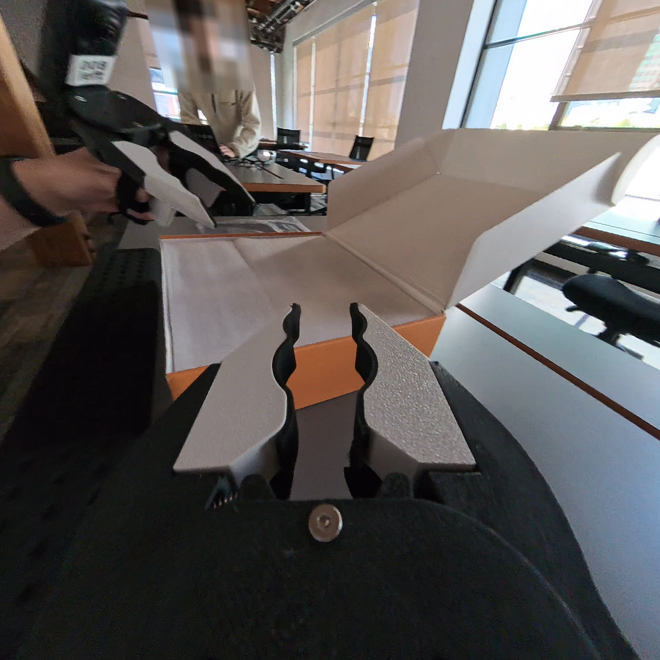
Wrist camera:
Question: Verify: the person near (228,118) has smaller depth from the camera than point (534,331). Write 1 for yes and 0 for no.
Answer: 0

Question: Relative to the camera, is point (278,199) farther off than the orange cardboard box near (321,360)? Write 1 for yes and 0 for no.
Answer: 1

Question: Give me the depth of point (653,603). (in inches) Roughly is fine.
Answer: Maybe 7 in.

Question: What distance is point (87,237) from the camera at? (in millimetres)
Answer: Point (87,237) sits about 2107 mm away.

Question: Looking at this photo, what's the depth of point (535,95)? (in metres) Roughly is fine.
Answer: Point (535,95) sits about 2.97 m away.

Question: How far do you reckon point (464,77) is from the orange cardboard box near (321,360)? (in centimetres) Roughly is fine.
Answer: About 470 cm apart.

